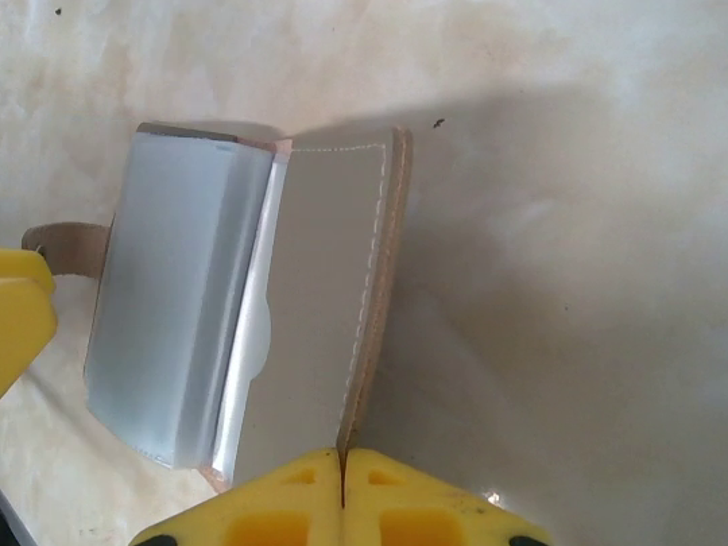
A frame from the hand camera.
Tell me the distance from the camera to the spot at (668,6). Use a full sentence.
In this image, the depth of the spot at (668,6) is roughly 101 mm.

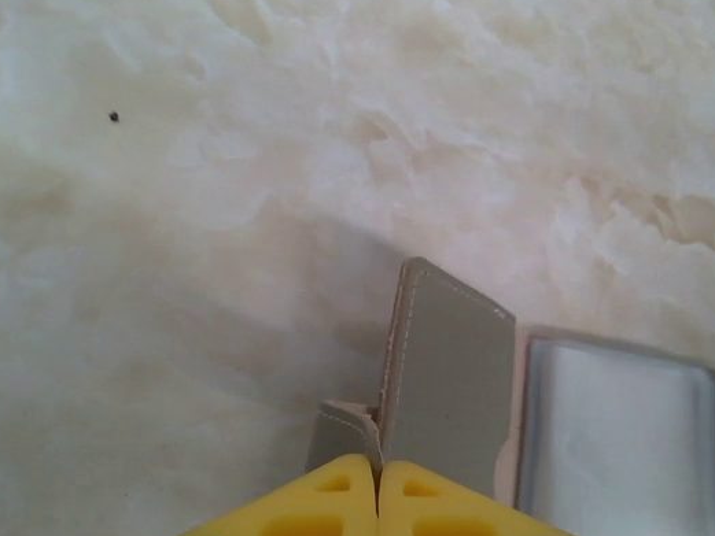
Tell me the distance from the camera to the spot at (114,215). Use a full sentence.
In this image, the depth of the spot at (114,215) is roughly 173 mm.

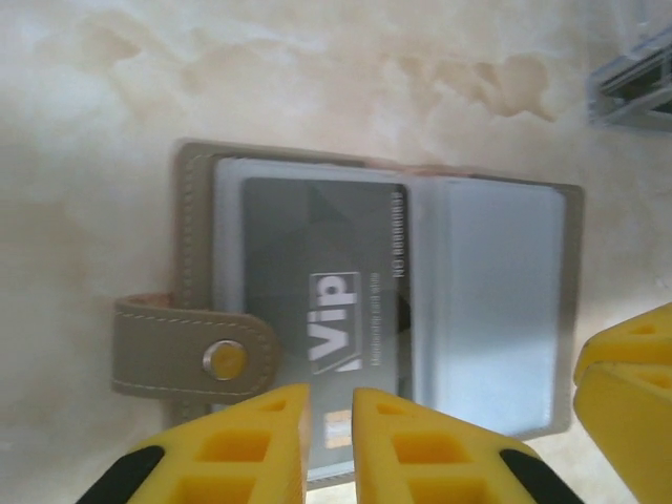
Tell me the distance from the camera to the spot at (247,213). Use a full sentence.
In this image, the depth of the spot at (247,213) is roughly 118 mm.

